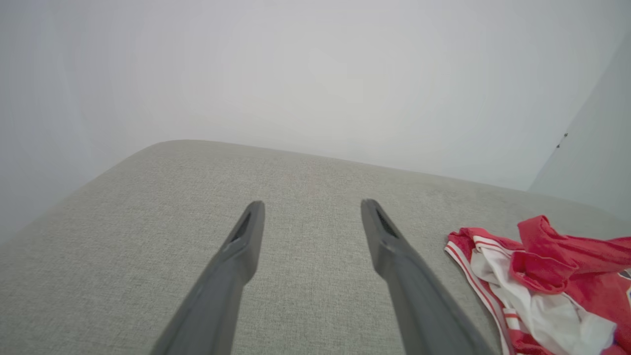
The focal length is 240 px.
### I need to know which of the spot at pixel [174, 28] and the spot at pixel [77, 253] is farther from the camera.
The spot at pixel [174, 28] lies farther out.

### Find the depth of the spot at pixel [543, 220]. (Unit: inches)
8.9 in, roughly.

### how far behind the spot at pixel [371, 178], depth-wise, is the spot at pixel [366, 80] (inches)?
The spot at pixel [366, 80] sits 7.7 in further back.

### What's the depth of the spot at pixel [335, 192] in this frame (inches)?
The camera is 14.1 in from the spot at pixel [335, 192].

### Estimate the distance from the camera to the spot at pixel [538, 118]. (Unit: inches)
Roughly 25.4 in from the viewpoint.

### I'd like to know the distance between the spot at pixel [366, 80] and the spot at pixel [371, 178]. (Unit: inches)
Looks like 12.1 in.

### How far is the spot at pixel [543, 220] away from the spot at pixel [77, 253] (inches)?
Straight line: 18.0 in.

